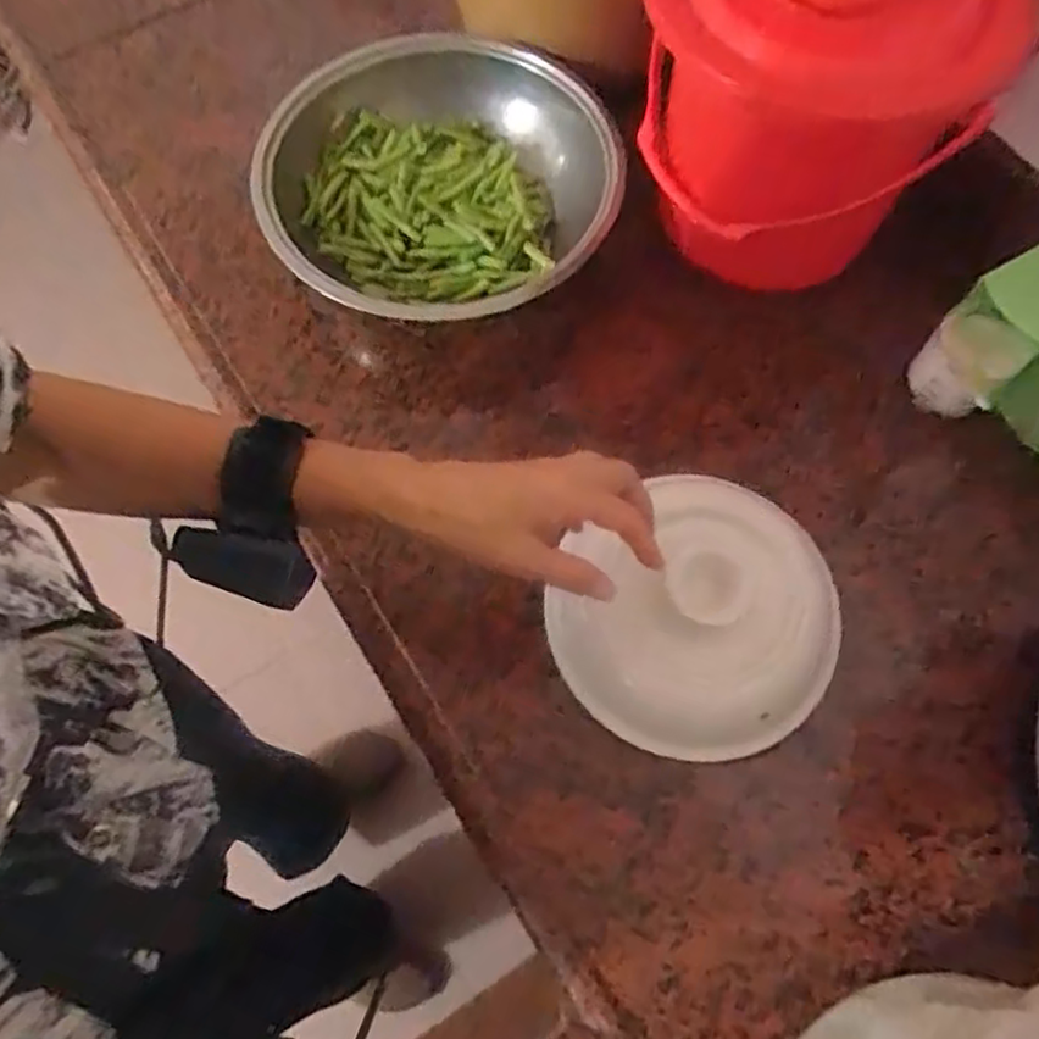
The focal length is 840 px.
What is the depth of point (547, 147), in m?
0.630
